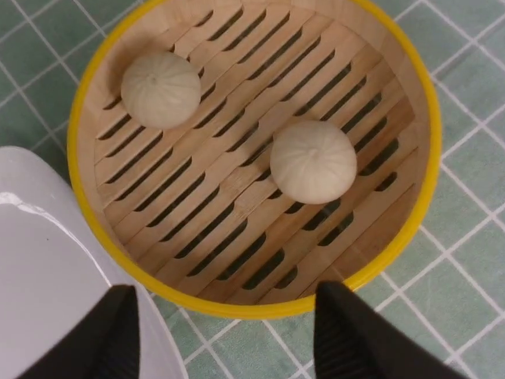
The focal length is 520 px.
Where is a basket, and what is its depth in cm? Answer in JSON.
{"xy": [300, 54], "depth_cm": 37.9}
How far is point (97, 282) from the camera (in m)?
0.371
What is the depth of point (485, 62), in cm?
38.6
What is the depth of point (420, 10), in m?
0.405
